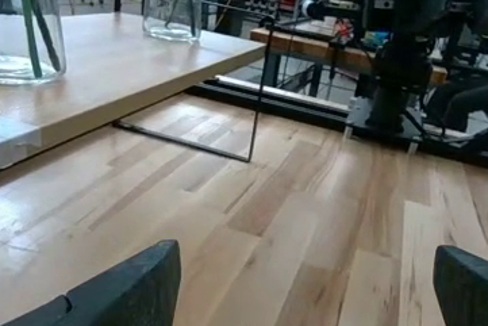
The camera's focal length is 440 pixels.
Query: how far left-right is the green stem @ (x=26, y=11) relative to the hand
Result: left 5.9 inches
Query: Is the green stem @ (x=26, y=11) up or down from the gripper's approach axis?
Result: up
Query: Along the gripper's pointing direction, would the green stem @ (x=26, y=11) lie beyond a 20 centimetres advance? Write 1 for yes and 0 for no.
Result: 0
